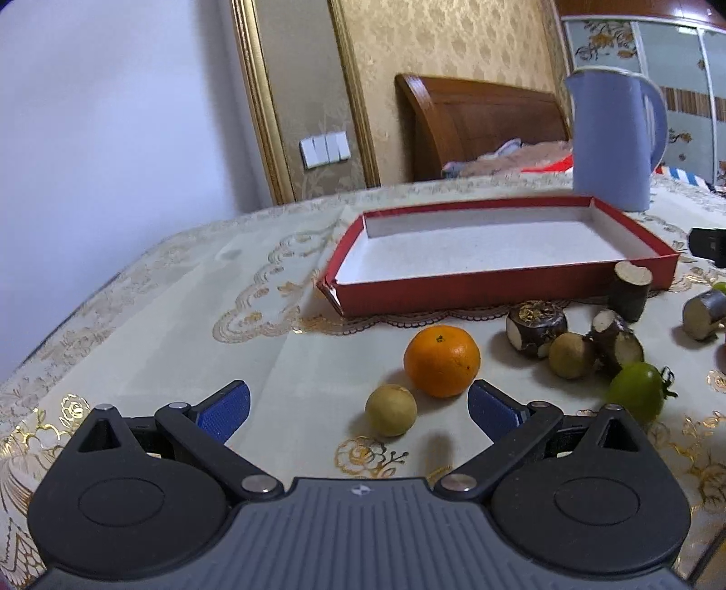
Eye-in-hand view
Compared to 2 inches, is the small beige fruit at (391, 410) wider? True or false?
False
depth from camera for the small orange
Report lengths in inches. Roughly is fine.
About 7 inches
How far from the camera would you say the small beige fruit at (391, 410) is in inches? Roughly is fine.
About 6 inches
